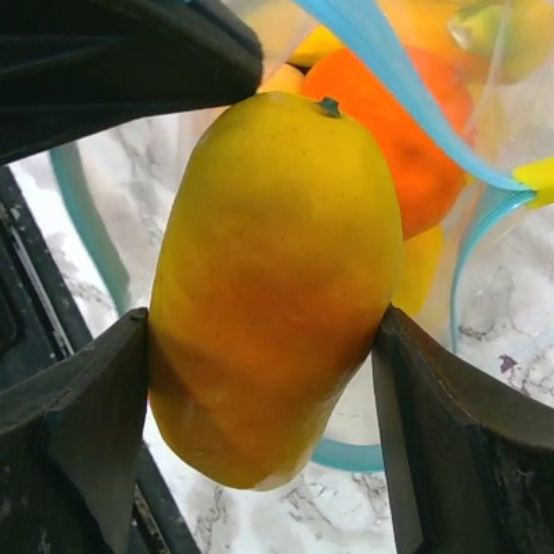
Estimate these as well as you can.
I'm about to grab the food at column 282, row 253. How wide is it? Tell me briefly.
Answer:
About 2.1 in across.
